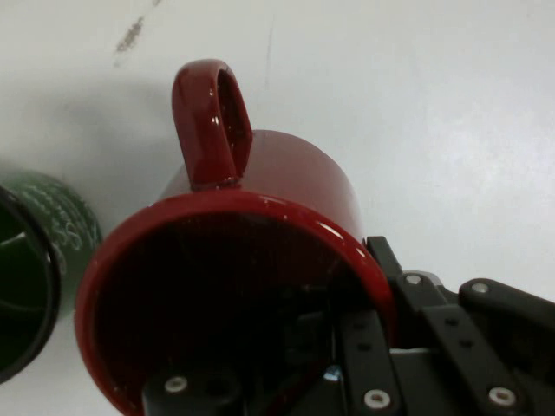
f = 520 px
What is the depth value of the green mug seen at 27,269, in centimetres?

around 28.3 cm

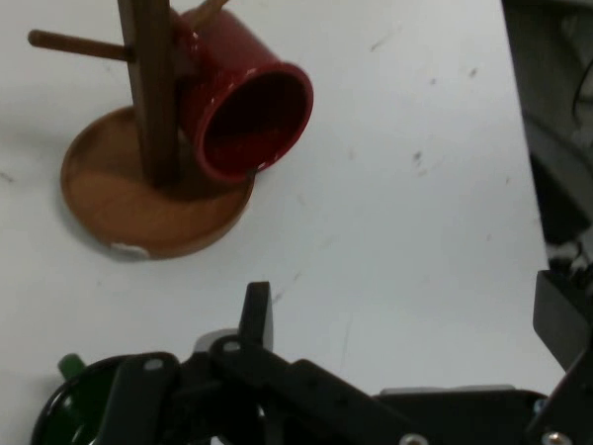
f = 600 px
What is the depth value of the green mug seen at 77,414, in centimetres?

around 33.2 cm

